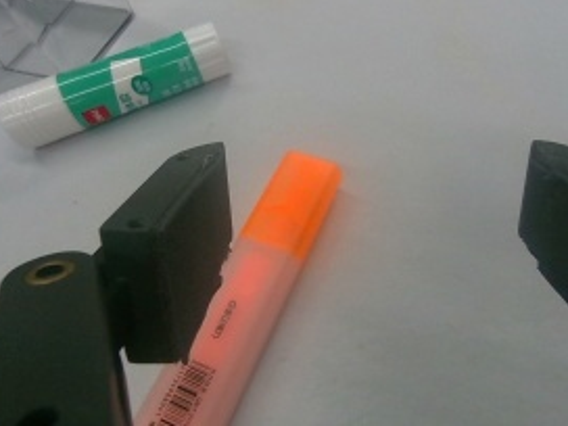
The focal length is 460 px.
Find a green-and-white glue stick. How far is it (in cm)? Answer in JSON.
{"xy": [111, 82], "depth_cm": 19.3}
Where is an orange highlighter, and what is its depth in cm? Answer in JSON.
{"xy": [251, 278], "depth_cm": 14.7}
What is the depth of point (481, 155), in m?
0.189
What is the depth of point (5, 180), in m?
0.195
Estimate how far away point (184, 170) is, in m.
0.088
